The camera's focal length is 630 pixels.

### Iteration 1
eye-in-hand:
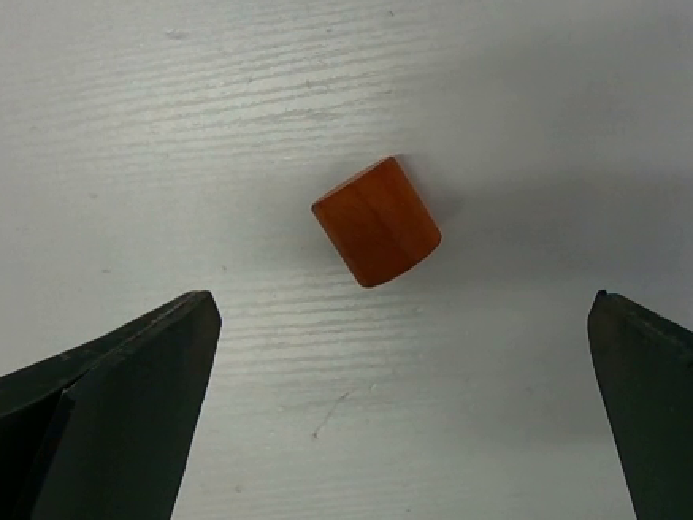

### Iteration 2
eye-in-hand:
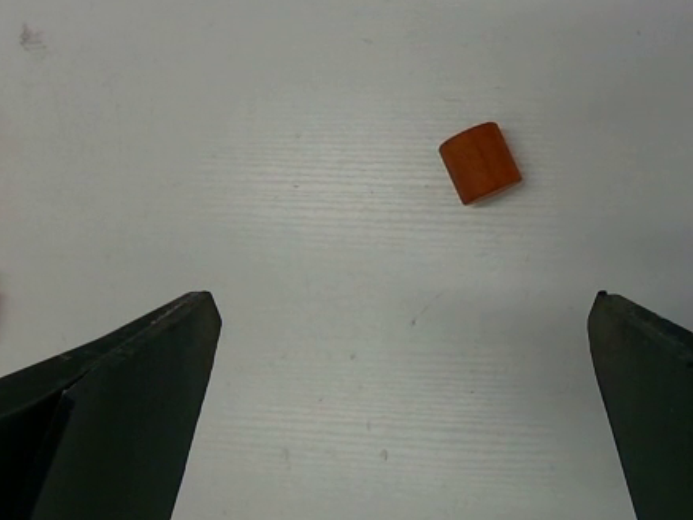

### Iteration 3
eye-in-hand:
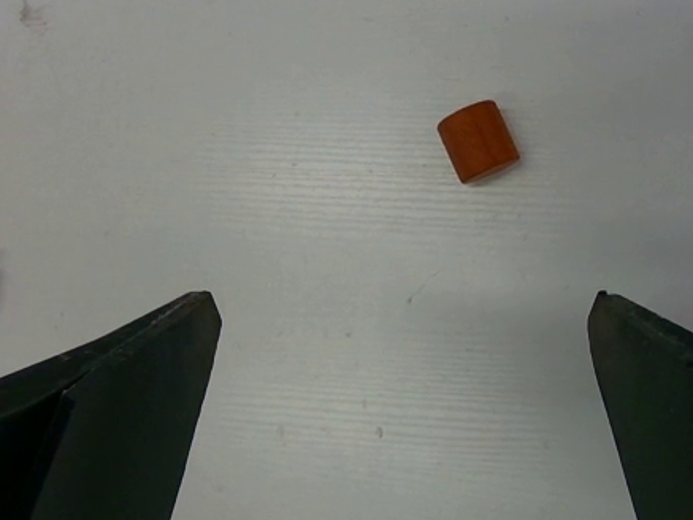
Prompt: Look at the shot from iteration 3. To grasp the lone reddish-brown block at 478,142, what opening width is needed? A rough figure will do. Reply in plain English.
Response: To fit around the lone reddish-brown block at 478,142, the fingers should spread 3 cm.

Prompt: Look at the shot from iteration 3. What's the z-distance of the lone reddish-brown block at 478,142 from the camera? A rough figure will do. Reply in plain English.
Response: In camera coordinates, the lone reddish-brown block at 478,142 has a depth of 27 cm.

